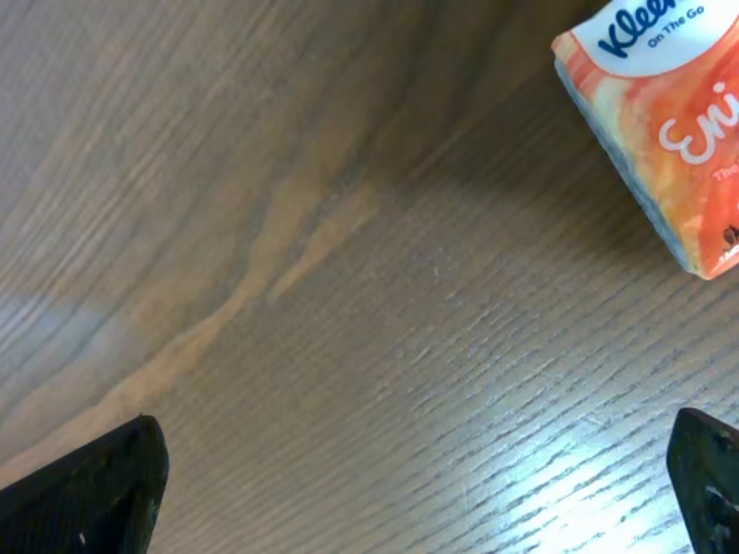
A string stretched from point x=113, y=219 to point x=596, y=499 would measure 23 centimeters.
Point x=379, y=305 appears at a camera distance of 19 centimeters.
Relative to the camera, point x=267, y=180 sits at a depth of 20 centimeters.
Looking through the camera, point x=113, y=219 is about 24 centimeters away.
